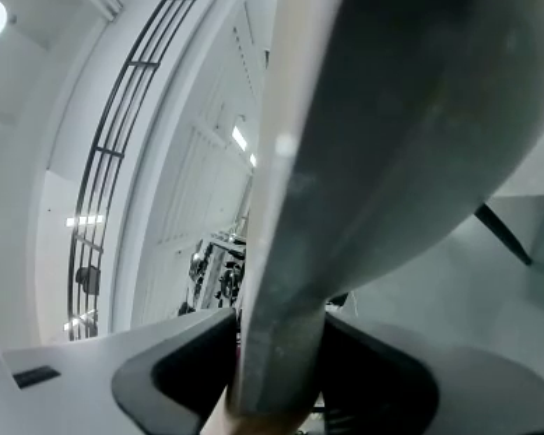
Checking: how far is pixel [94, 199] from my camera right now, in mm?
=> Around 2484 millimeters.
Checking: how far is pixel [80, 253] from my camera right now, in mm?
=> Around 2573 millimeters.
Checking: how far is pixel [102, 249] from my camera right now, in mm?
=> Around 2466 millimeters.
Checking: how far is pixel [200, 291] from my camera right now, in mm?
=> Around 2519 millimeters.
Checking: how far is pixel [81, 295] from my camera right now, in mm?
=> Around 2631 millimeters.
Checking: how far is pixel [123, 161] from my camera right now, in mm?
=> Around 2297 millimeters.
